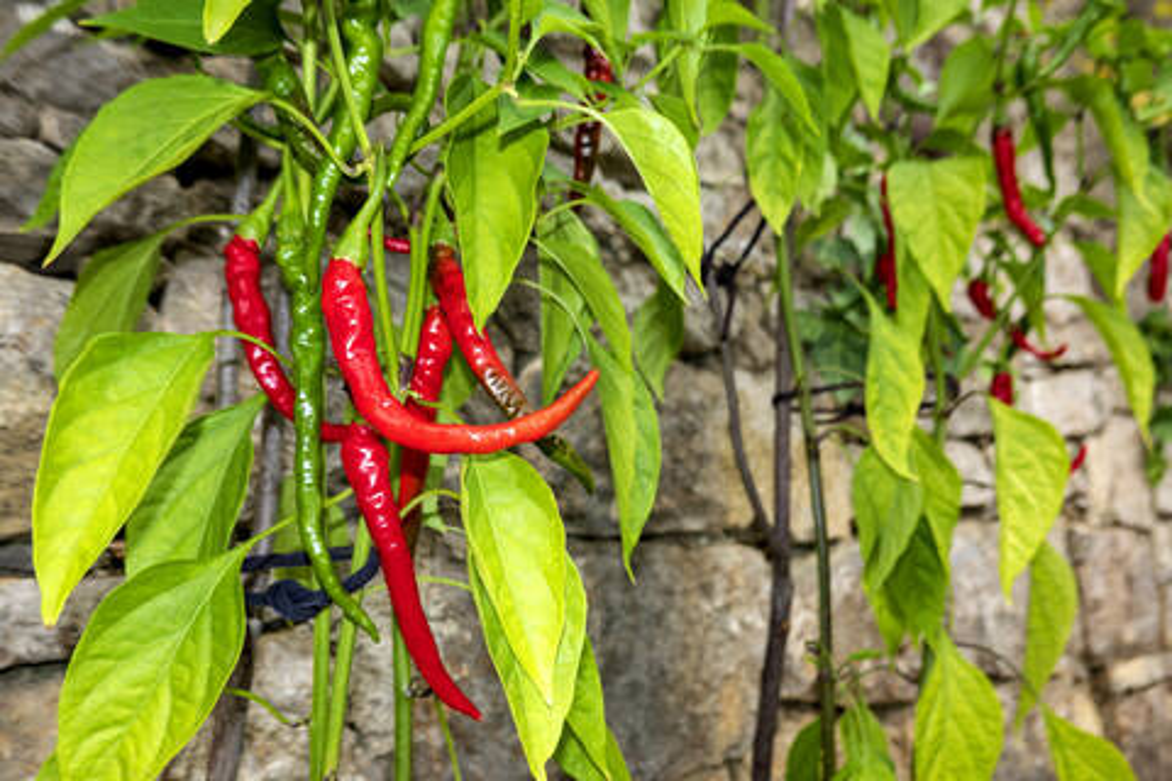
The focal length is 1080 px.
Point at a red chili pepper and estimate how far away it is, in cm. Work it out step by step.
Location: (396, 560)
Edge pixels: (352, 425), (474, 718)
Size in pixels = √((474 − 352)² + (718 − 425)²) = 317 px
Real size ≈ 10.6 cm
Distance = focal length × real size / size in pixels = 1080 × 10.6 / 317 = 36.1 cm
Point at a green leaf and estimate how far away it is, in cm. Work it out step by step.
Location: (108, 447)
Edge pixels: (42, 616), (162, 335)
Size in pixels = √((162 − 42)² + (616 − 335)²) = 306 px
Real size ≈ 9.0 cm
Distance = focal length × real size / size in pixels = 1080 × 9.0 / 306 = 31.8 cm
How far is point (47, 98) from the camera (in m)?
0.481
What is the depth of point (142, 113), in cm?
33.7
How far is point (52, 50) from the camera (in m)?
0.480
